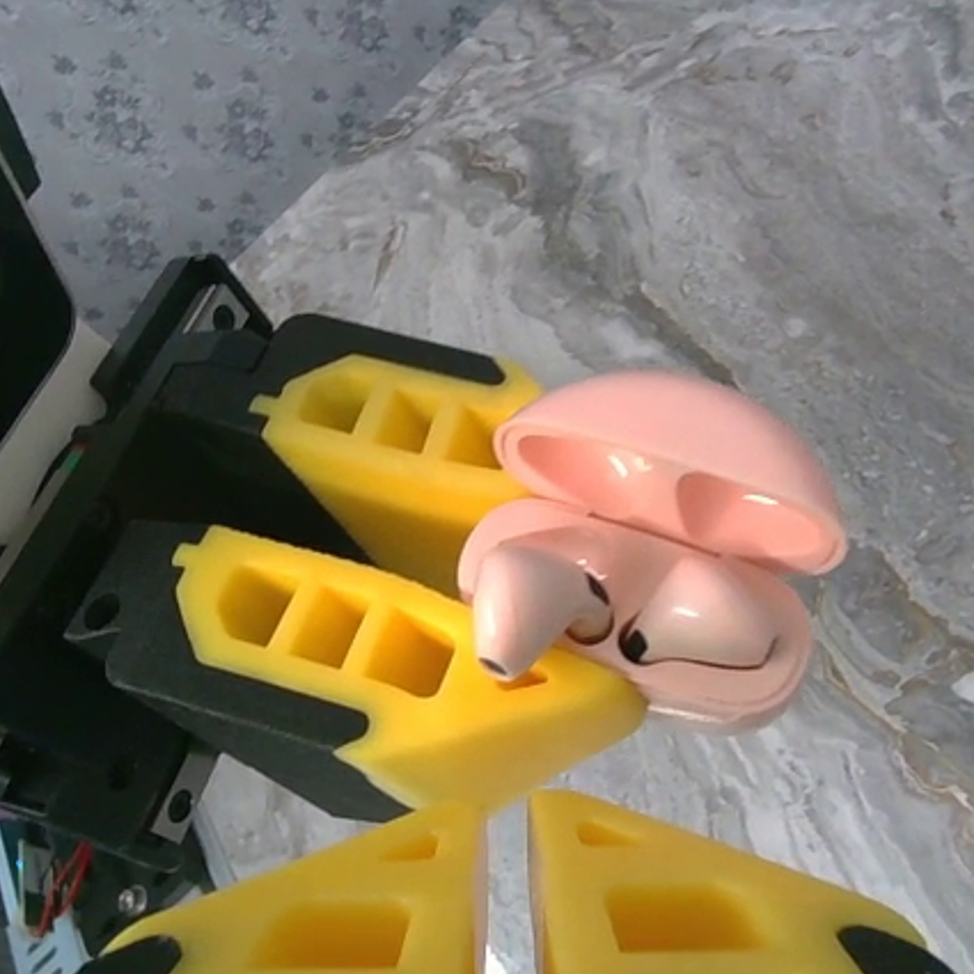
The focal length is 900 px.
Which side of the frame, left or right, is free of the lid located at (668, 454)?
left
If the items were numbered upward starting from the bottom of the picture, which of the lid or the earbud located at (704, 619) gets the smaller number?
the earbud
